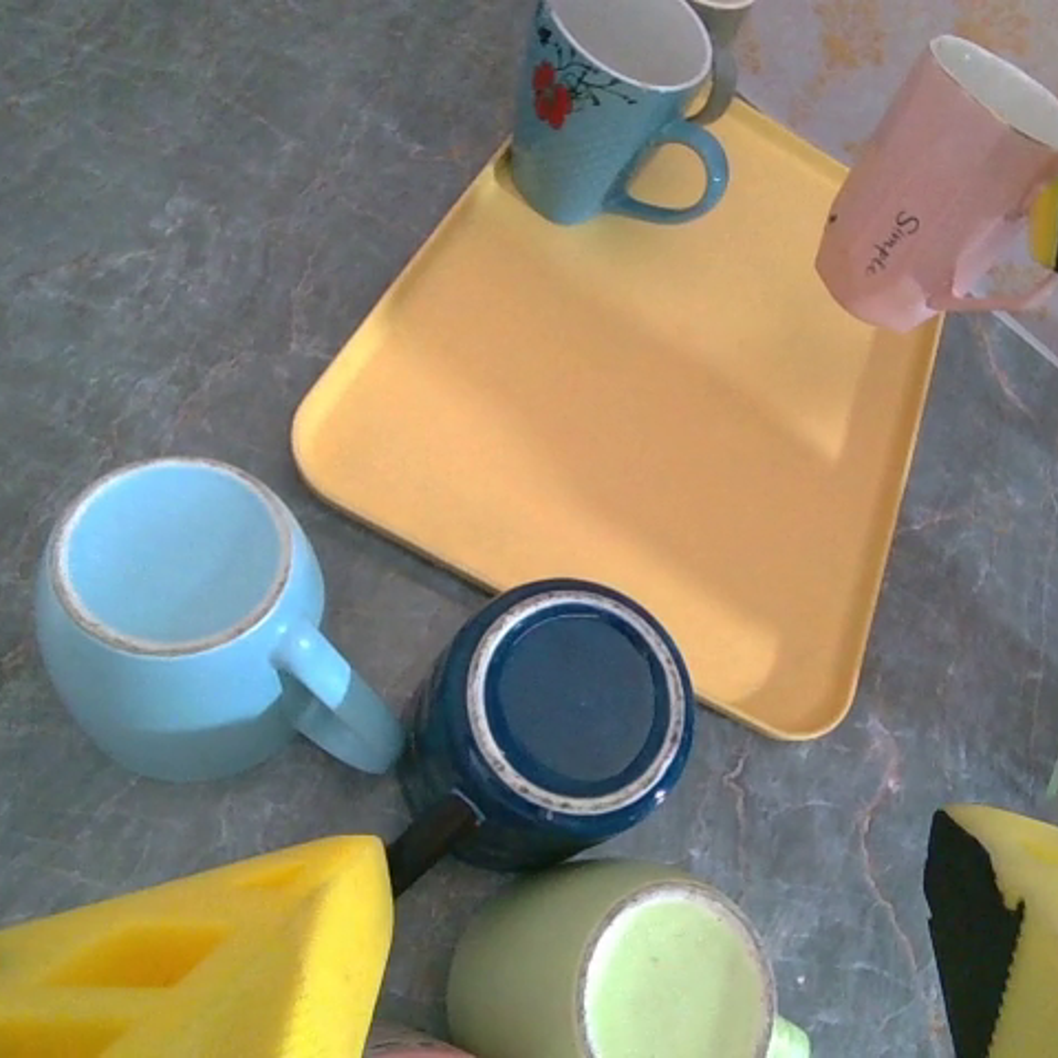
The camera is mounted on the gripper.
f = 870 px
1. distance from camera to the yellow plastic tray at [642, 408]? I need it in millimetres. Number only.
431
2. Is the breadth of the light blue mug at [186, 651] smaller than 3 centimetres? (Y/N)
N
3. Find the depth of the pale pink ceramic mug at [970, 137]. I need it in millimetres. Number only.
343
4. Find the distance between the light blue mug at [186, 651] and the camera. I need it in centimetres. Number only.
21.4
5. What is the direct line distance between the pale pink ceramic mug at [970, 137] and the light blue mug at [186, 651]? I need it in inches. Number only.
13.1
